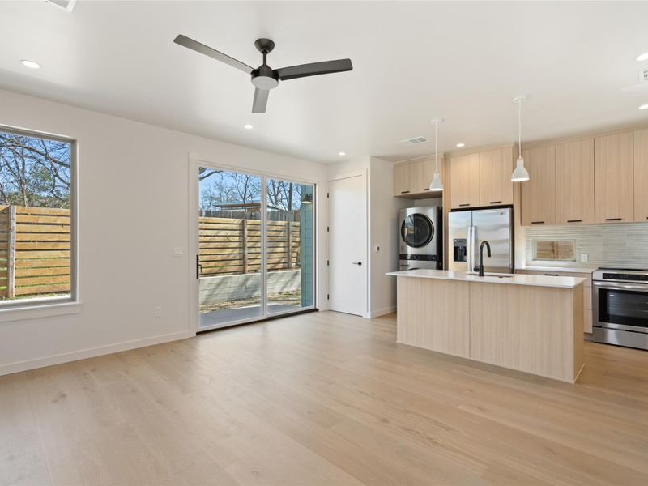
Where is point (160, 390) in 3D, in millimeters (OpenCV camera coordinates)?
(-1350, 1221, 2766)

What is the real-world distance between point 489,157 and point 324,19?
3.72m

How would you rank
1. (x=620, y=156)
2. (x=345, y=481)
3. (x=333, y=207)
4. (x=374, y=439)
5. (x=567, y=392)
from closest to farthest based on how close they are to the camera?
1. (x=345, y=481)
2. (x=374, y=439)
3. (x=567, y=392)
4. (x=620, y=156)
5. (x=333, y=207)

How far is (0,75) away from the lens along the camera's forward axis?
2806 mm

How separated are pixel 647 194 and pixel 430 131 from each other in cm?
260

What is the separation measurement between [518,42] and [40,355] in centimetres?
495

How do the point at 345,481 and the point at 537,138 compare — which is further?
the point at 537,138

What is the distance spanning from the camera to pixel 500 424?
2.28 m

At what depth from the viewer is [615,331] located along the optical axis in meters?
4.04

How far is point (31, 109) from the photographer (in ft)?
10.6

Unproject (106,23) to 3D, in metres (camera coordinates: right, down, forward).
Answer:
(-1.40, -1.42, 2.15)

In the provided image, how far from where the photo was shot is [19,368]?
10.4ft

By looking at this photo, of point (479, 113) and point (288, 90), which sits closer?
point (288, 90)

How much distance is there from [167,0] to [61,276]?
2988mm

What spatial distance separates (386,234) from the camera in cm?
584

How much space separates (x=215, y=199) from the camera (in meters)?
4.74

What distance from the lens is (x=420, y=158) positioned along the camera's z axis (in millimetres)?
5646

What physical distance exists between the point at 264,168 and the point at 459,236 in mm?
3157

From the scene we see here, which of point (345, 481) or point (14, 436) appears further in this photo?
point (14, 436)

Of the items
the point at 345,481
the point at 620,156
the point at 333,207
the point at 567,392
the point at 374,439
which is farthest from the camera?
the point at 333,207

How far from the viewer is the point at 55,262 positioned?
3.47m

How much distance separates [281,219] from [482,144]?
3.22 m

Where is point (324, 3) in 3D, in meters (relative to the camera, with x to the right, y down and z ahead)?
(0.00, -1.42, 2.01)
